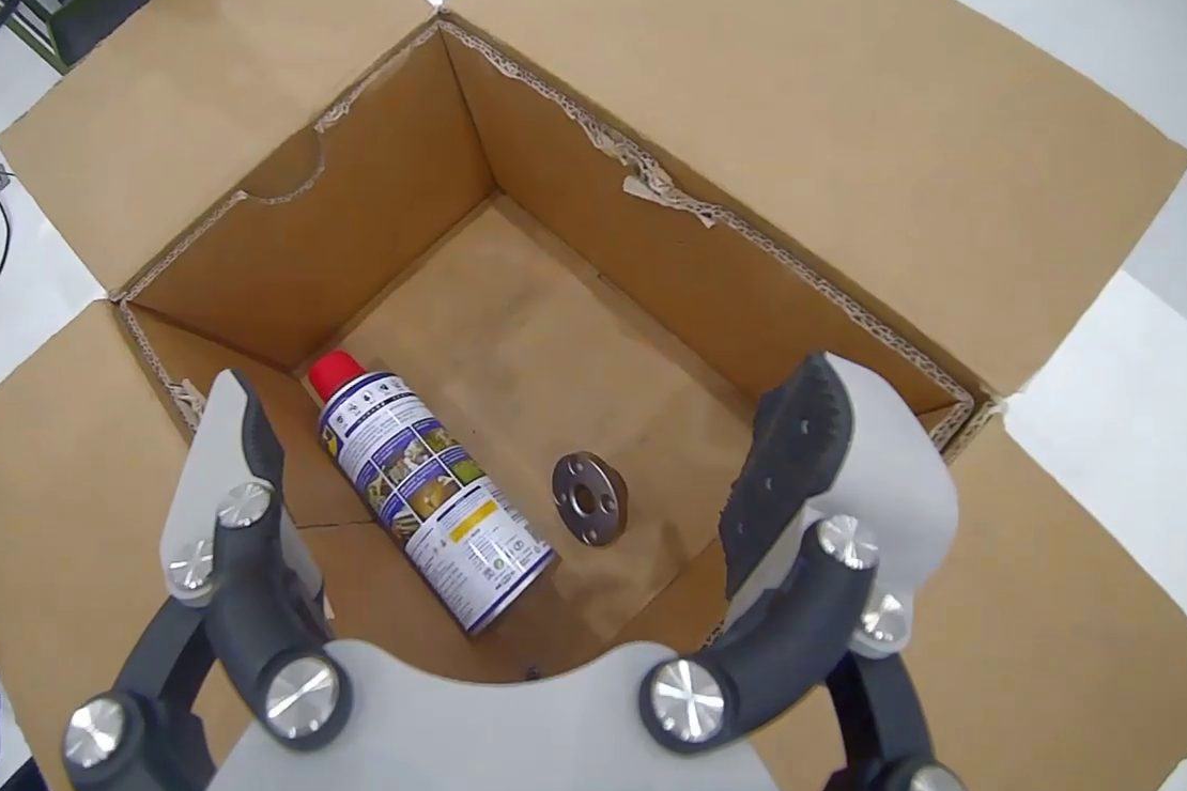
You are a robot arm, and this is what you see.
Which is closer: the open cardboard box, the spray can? the open cardboard box
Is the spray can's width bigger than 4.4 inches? no
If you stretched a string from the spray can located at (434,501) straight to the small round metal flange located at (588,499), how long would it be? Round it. approx. 4 inches
